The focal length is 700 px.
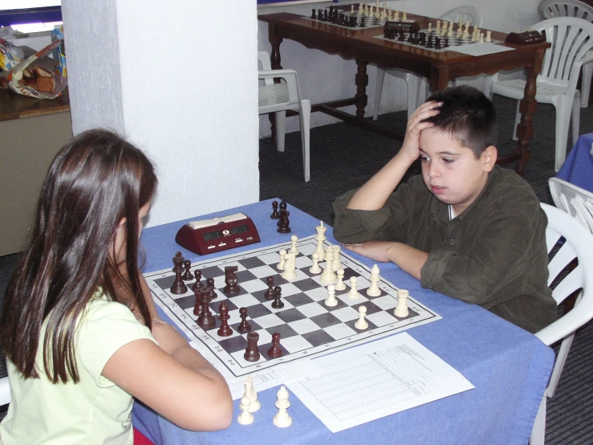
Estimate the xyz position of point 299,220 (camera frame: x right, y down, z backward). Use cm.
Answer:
(1, -1, -200)

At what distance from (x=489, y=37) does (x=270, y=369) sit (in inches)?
138

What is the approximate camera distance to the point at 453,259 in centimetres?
158

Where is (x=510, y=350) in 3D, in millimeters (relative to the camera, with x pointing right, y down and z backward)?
(410, 245, -1344)

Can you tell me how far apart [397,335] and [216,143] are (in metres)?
1.09

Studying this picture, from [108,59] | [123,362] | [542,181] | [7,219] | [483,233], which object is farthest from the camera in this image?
[542,181]

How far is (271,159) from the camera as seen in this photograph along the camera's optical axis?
488 cm

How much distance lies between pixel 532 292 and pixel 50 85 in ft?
7.98

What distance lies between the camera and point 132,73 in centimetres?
201

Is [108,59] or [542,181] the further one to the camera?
[542,181]

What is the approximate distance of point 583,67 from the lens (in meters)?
5.46

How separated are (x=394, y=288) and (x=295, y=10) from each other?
157 inches

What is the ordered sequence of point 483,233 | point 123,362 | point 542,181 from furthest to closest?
point 542,181 → point 483,233 → point 123,362

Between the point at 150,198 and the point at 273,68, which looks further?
the point at 273,68

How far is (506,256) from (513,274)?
4 cm

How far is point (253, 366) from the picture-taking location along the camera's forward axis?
1.27 metres

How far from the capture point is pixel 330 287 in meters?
1.51

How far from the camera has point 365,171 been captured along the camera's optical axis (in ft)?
15.3

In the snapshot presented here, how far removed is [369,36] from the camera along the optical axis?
4.26 meters

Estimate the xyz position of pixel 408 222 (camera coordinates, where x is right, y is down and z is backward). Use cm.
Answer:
(31, 0, -196)

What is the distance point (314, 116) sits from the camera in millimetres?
5527

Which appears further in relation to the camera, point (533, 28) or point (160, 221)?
point (533, 28)

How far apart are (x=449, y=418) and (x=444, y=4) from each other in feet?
16.6
